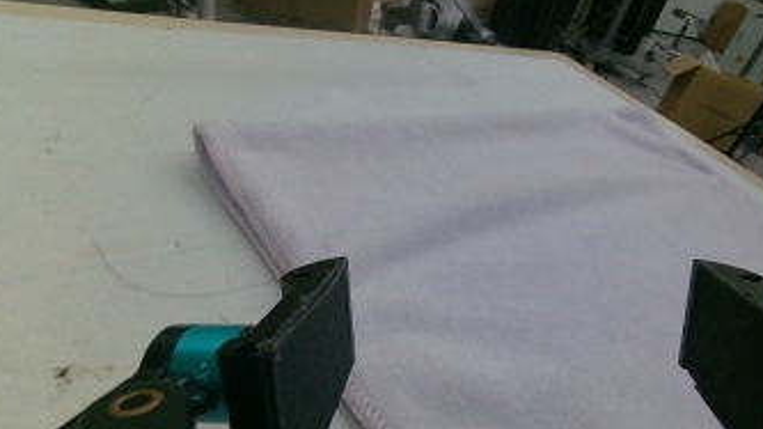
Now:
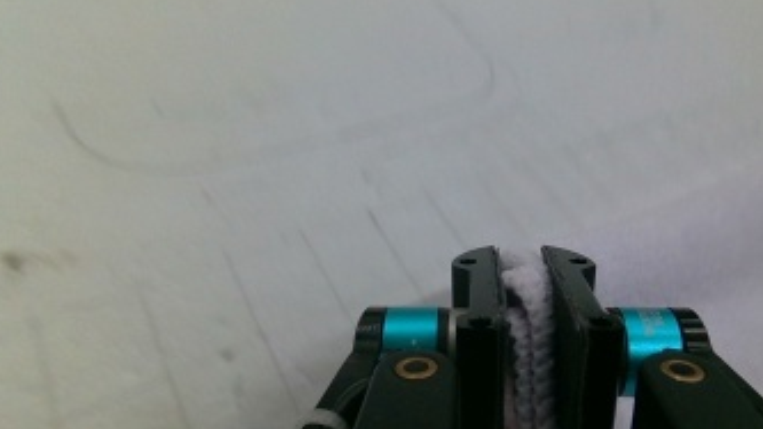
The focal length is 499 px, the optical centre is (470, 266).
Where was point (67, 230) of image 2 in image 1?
[106, 347]
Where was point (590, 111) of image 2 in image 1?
[525, 242]
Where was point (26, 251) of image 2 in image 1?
[78, 366]
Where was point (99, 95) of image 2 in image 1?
[128, 234]
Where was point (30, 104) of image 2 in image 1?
[72, 243]
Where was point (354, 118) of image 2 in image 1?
[338, 251]
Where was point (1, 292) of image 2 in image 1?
[51, 400]
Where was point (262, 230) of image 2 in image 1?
hidden
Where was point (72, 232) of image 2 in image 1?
[109, 348]
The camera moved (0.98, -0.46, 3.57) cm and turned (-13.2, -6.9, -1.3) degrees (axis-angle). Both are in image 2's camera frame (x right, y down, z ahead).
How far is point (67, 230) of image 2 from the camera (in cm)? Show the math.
In image 1: (106, 347)
Lens distortion: small
Corrected for the turn = (106, 347) rotated by (13.2, 6.9, 1.3) degrees = (193, 223)
Disparity in x = 193 - 67 = 126 px
Pixels from centre = 193 - 470 = -277 px
Depth = (focal length * move right - pixels from centre * move ahead) / disparity = (499 * 0.98 - (-277) * 3.57) / 126 = (489.02 - (-988.89)) / 126 = 1477.91 / 126 = 11.7 cm
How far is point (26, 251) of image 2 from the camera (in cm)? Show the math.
In image 1: (78, 366)
Lens distortion: small
Corrected for the turn = (78, 366) rotated by (13.2, 6.9, 1.3) degrees = (172, 239)
Disparity in x = 172 - 26 = 146 px
Pixels from centre = 172 - 470 = -298 px
Depth = (focal length * move right - pixels from centre * move ahead) / disparity = (499 * 0.98 - (-298) * 3.57) / 146 = (489.02 - (-1063.86)) / 146 = 1552.88 / 146 = 10.6 cm
